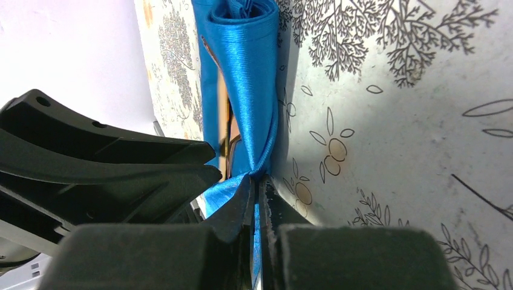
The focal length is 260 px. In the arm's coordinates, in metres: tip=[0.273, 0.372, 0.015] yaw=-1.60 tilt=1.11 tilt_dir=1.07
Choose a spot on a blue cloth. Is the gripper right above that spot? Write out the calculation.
Blue cloth: pixel (236, 22)
Spot straight below the gripper: (272, 175)
Error right in the picture ≈ 0.010 m (measured parallel to the ground, though from here the point appears left of the landing spot)
Error up in the picture ≈ 0.081 m
Picture right, in the arm's axes = (cos(yaw), sin(yaw)) = (cos(-1.60), sin(-1.60)) = (-0.029, -1.000)
Picture up, in the arm's axes = (-sin(yaw), cos(yaw)) = (1.000, -0.029)
Move = error right × picture right + error up × picture up = 0.010 × (-0.029, -1.000) + 0.081 × (1.000, -0.029) = (0.081, -0.012) m
New position = tip + move = (0.273, 0.372) + (0.081, -0.012) = (0.354, 0.360) m
Length of the move = √(0.081² + (-0.012)²) = 0.082 m
Lined up (within 0.02 m)? 0.082 ≥ 0.02, so no
